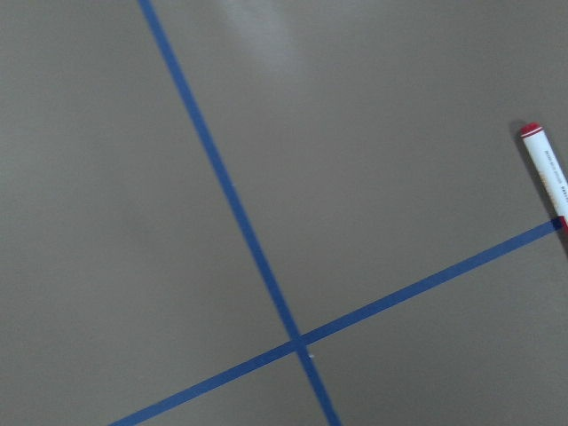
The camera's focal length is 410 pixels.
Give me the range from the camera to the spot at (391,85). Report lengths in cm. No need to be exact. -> About 34cm
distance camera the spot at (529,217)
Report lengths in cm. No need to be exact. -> About 34cm
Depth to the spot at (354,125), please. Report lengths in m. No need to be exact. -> About 0.34m
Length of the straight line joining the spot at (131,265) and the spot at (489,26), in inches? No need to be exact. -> About 14in
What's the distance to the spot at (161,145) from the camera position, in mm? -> About 343mm
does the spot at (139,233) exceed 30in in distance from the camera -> No
